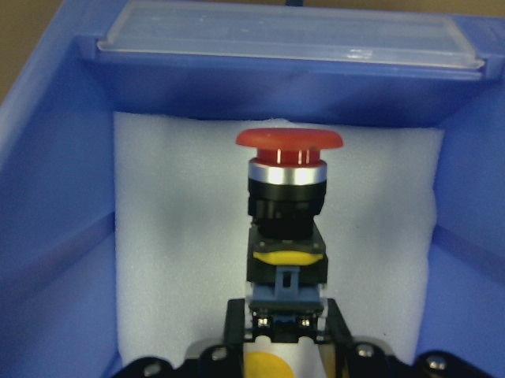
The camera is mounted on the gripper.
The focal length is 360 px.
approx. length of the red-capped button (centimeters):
3
